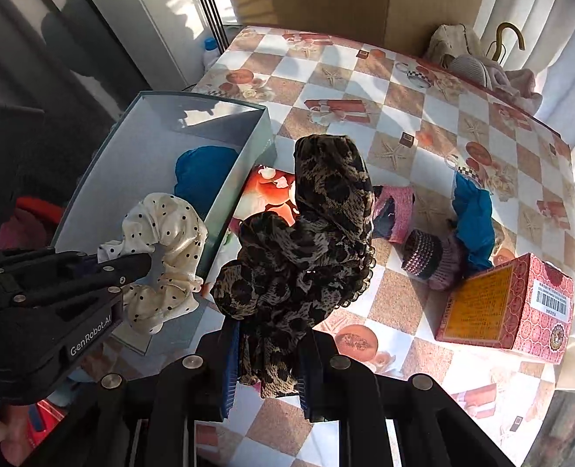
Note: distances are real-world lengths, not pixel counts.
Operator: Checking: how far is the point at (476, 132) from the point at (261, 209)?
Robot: 382 mm
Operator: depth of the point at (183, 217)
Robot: 176 mm
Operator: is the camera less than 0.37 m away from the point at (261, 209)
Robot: yes
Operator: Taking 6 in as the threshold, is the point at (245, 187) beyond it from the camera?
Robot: yes
